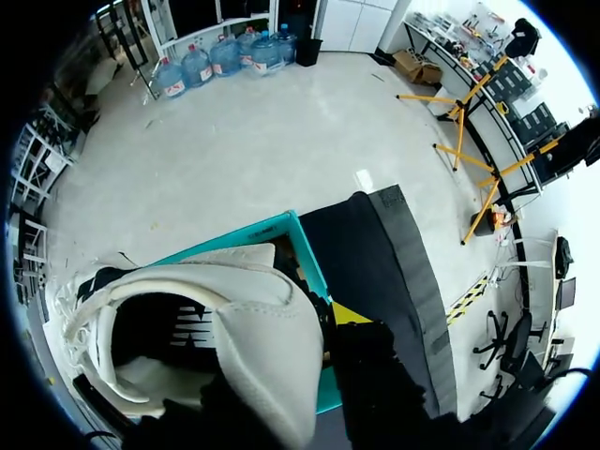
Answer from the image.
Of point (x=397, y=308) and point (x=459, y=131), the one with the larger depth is point (x=459, y=131).
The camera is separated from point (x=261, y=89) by 1.39 m.
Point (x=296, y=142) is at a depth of 1.31 m.
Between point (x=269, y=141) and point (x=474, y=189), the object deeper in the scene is point (x=474, y=189).
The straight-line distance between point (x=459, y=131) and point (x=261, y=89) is 1.89 m.
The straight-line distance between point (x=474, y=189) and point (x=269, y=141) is 2.01 m.
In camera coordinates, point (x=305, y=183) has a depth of 1.26 m.
